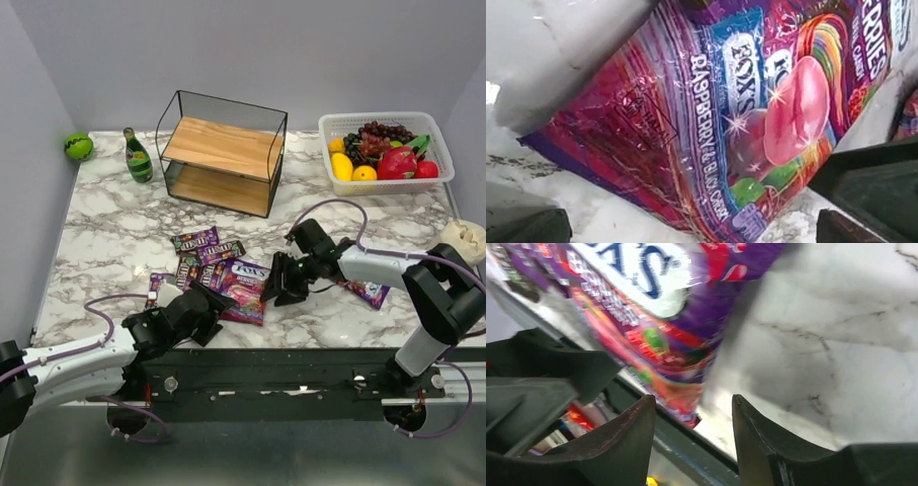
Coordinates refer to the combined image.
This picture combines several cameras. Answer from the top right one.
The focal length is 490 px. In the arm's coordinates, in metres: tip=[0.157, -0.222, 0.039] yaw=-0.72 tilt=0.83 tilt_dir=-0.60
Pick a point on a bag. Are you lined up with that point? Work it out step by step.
Bag: pixel (782, 81)
Going straight down, the gripper lands at: (655, 199)
Gap right in the image: about 0.046 m
Gap up in the image: about 0.027 m
Image right, in the arm's axes = (cos(yaw), sin(yaw)) = (cos(-0.72), sin(-0.72)) = (0.752, -0.659)
Image up, in the arm's axes = (-sin(yaw), cos(yaw)) = (0.659, 0.752)
Move = gap right * image right + gap up * image up = 0.046 * (0.752, -0.659) + 0.027 * (0.659, 0.752) = (0.052, -0.010) m
New position = tip + move = (0.157, -0.222) + (0.052, -0.010) = (0.209, -0.232) m
Length of the move = sqrt(0.052^2 + (-0.010)^2) = 0.053 m
Lined up (within 0.02 m)? 0.053 >= 0.02, so no
